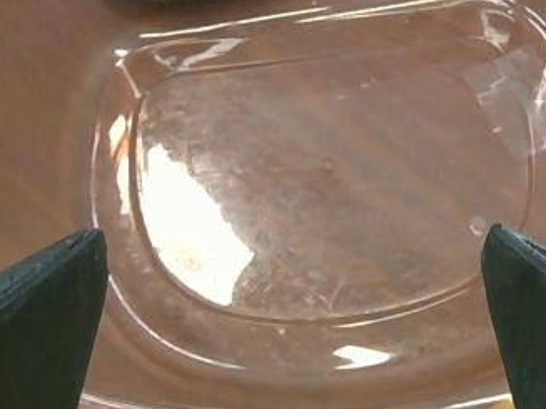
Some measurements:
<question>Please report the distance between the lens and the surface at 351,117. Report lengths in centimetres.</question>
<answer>45.0 centimeters.</answer>
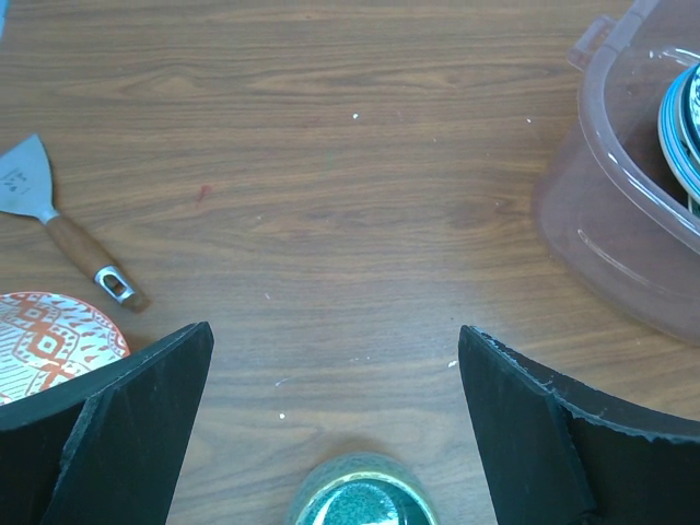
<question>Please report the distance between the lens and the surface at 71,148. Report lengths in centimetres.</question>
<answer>42.4 centimeters.</answer>
